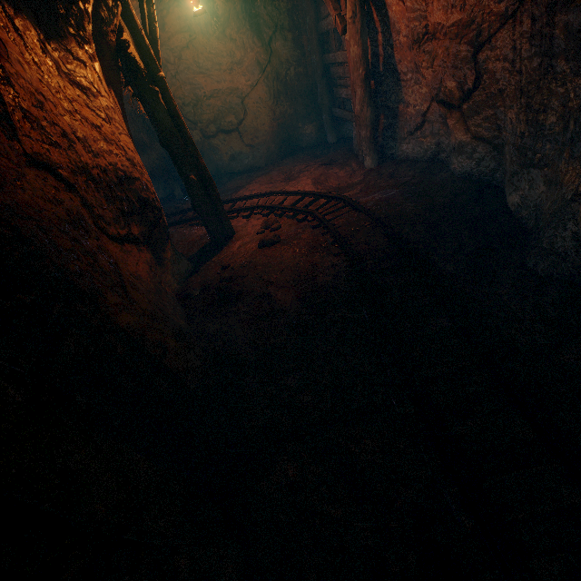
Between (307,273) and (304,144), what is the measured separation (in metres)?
7.47

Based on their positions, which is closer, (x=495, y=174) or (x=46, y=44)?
(x=46, y=44)

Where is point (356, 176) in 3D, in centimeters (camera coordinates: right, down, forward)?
(164, -284, 723)

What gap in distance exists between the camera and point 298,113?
9766 mm

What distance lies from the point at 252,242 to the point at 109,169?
279 cm

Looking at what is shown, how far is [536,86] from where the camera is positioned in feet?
11.7

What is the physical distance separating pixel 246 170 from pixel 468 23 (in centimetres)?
753

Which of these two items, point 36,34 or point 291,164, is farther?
point 291,164

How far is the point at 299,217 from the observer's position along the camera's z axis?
607cm

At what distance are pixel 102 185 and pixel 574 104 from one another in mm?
5238

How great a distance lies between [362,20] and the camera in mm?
5562

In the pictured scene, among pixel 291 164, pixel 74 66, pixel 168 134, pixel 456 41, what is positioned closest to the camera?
pixel 74 66

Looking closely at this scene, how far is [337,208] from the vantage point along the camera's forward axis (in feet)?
19.4

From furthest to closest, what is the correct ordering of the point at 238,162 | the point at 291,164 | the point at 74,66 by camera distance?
1. the point at 238,162
2. the point at 291,164
3. the point at 74,66

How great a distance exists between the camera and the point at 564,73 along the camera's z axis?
3.14 m

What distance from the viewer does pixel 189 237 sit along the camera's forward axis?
708 cm

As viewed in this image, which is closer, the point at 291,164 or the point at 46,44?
the point at 46,44

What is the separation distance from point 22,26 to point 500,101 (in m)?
5.73

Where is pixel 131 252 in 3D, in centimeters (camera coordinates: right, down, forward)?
(-206, -49, 376)

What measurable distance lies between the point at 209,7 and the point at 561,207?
9071 mm

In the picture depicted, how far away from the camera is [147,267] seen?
407 centimetres

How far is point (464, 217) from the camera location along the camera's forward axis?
463 centimetres

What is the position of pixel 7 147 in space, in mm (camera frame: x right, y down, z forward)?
(-2042, -1032, 2098)
